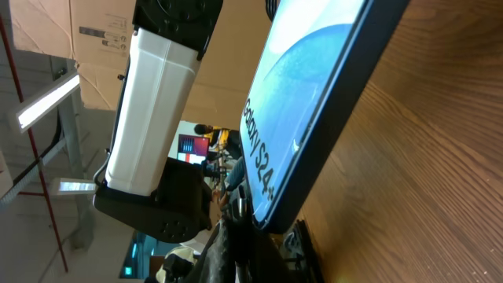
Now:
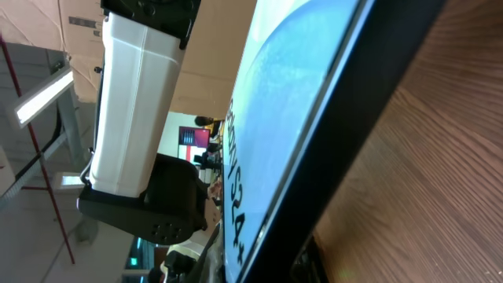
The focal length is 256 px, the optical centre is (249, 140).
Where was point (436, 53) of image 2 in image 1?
[428, 71]
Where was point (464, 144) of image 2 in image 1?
[453, 153]
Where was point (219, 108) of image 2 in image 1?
[221, 117]
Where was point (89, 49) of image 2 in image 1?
[98, 57]
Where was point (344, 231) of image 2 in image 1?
[342, 237]
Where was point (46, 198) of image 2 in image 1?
[42, 204]
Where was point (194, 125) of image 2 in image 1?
[193, 133]
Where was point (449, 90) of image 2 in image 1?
[440, 104]
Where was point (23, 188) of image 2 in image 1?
[20, 193]
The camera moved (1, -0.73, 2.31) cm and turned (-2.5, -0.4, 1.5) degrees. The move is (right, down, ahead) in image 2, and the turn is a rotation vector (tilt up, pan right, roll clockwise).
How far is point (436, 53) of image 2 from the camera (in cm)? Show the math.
Same point in image 1: (428, 71)
Lens distortion: small
Corrected for the turn = (428, 71) rotated by (2.5, 0.4, -1.5) degrees = (431, 54)
Shift in x = 431 - 436 = -5 px, too small to triangulate
Depth by eye ≈ 30.8 cm
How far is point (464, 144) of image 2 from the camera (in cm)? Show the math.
Same point in image 1: (453, 153)
Lens distortion: small
Corrected for the turn = (453, 153) rotated by (2.5, 0.4, -1.5) degrees = (456, 136)
Shift in x = 456 - 464 = -8 px, too small to triangulate
Depth by eye ≈ 26.2 cm
